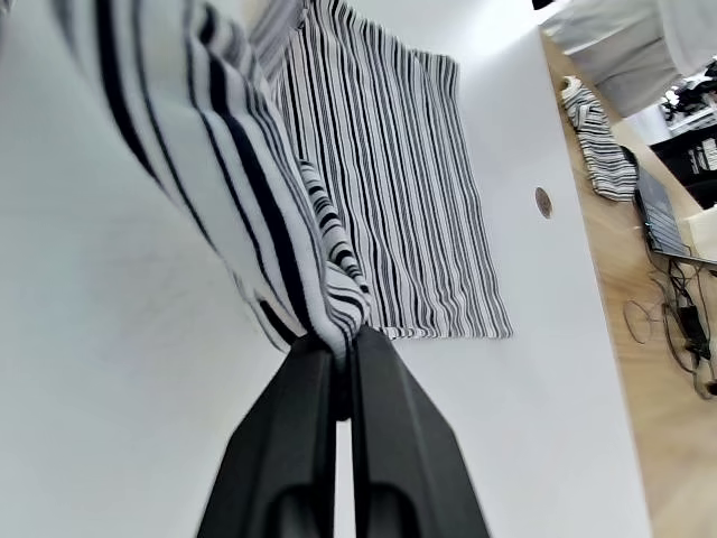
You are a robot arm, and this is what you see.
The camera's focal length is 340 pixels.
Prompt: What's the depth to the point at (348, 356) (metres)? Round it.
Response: About 0.08m.

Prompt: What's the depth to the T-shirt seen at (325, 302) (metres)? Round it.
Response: About 0.09m.

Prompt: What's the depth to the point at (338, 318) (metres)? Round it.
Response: About 0.08m.

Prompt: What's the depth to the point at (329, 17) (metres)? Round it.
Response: About 0.29m.

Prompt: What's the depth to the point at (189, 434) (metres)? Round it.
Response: About 0.18m.

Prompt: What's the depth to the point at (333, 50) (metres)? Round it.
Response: About 0.29m.

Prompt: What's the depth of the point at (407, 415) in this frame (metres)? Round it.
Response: I'd estimate 0.06m.

